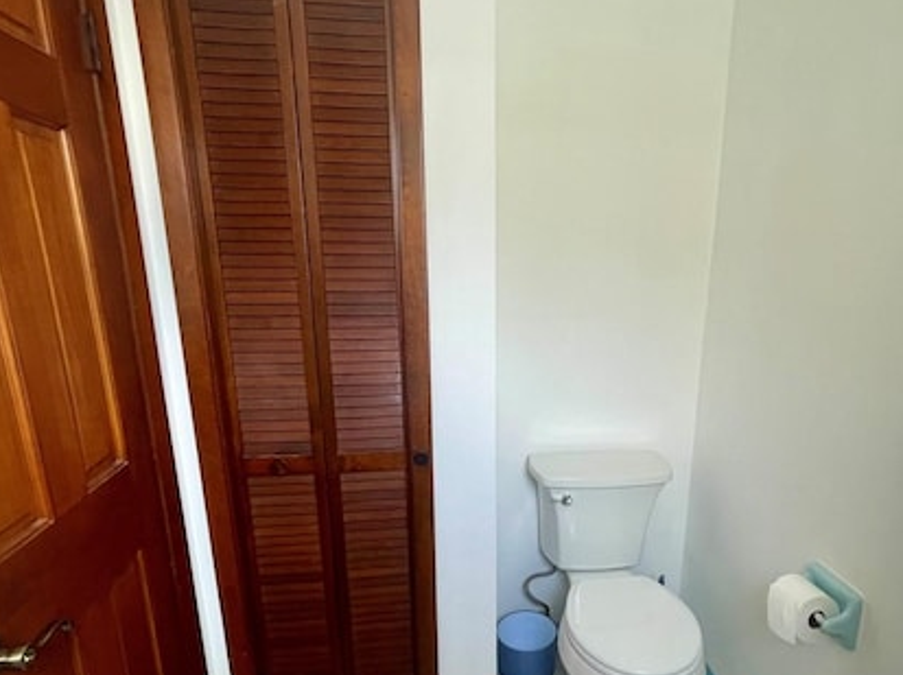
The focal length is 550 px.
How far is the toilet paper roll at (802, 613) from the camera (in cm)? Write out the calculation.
Endpoints: (768, 586), (819, 632)
Actual size: about 15.8 cm
Apparent size = sqrt((819 - 768)^2 + (632 - 586)^2) = 69 px
Depth = focal length * actual size / apparent size = 550 * 15.8 / 69 = 125.9 cm
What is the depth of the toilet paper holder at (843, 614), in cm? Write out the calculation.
Endpoints: (809, 563), (855, 649)
Actual size: about 21.4 cm
Apparent size = sqrt((855 - 809)^2 + (649 - 563)^2) = 98 px
Depth = focal length * actual size / apparent size = 550 * 21.4 / 98 = 120.1 cm
